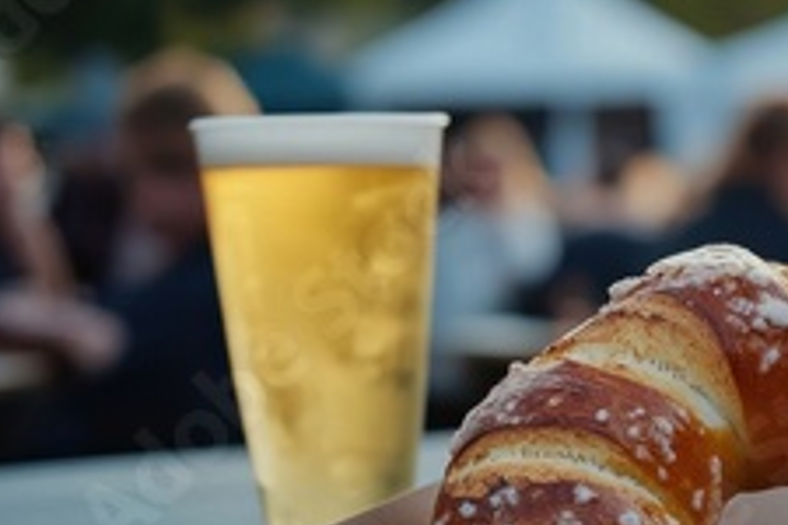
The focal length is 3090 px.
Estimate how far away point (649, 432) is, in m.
0.79
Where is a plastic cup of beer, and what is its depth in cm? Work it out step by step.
Pixel: (323, 299)
Edge pixels: (320, 117), (330, 523)
Apparent span = √((330 − 320)² + (523 − 117)²) = 406 px
Actual span ≈ 12.6 cm
Depth = focal length × actual span ÷ apparent span = 3090 × 12.6 ÷ 406 = 95.9 cm
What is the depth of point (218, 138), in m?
0.95
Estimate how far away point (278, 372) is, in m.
0.96
